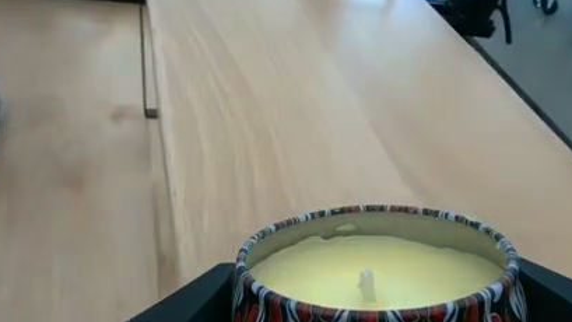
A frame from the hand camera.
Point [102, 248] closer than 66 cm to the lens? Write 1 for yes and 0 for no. 1
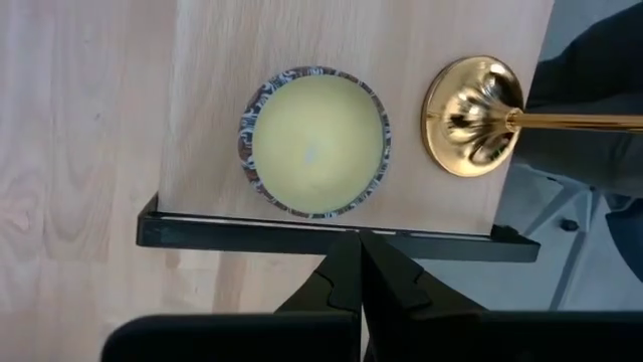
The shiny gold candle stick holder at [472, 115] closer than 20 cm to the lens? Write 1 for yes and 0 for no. 1
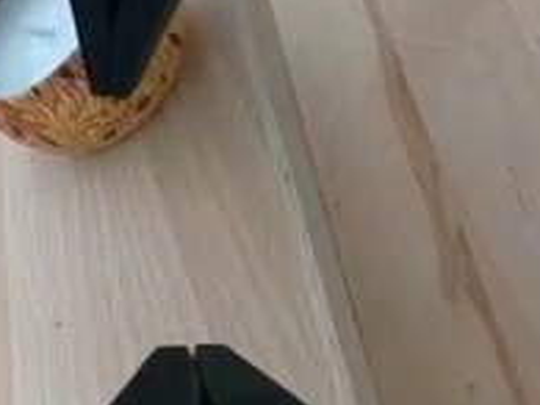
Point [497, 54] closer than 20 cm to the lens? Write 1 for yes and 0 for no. 0
